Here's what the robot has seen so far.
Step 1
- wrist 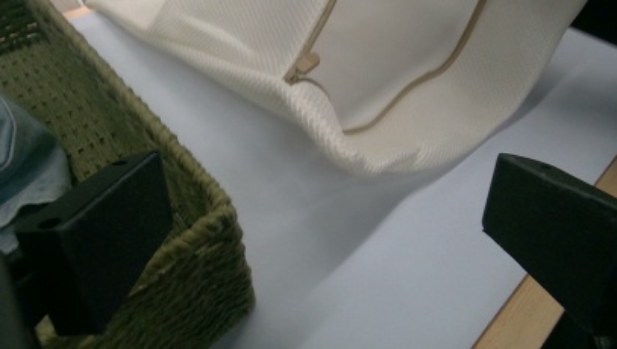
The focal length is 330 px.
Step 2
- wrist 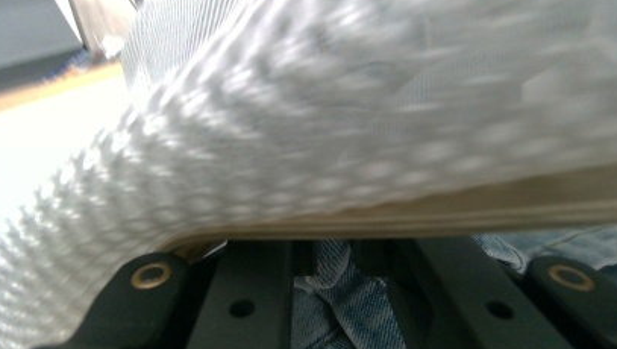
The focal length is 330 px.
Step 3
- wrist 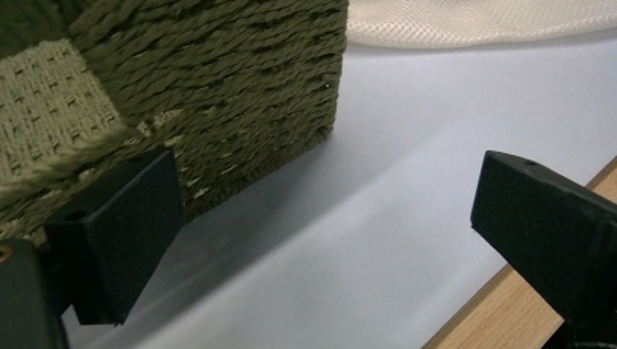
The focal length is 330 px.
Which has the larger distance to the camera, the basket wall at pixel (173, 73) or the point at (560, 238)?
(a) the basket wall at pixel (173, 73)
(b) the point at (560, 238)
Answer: (a)
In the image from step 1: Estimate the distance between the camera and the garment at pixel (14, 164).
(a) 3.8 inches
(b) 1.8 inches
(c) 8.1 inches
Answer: (c)
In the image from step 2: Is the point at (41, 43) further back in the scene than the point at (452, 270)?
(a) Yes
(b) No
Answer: (a)
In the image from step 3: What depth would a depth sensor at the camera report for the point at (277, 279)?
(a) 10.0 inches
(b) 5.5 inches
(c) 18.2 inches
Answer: (b)
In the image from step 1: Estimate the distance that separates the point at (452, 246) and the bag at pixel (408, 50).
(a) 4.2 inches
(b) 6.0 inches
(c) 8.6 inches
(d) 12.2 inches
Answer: (c)
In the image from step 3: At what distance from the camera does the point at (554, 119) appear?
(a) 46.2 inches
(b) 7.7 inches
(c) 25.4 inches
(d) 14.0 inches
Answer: (b)
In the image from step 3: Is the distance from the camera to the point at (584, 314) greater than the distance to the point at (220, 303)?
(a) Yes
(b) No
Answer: (b)
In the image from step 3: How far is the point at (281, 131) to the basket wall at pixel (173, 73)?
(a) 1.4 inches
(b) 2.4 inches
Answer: (b)
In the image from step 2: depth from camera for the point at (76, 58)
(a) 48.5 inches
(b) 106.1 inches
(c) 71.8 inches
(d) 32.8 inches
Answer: (a)
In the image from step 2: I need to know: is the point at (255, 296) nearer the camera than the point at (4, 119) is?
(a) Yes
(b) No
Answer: (a)
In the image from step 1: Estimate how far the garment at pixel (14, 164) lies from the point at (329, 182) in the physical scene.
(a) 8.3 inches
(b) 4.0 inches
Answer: (a)
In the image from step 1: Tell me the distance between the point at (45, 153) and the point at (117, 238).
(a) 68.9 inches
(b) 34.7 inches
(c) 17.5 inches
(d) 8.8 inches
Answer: (d)
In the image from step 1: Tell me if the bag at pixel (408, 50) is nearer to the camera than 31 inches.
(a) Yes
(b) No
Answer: (a)
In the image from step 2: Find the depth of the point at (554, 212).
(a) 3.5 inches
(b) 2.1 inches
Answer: (b)
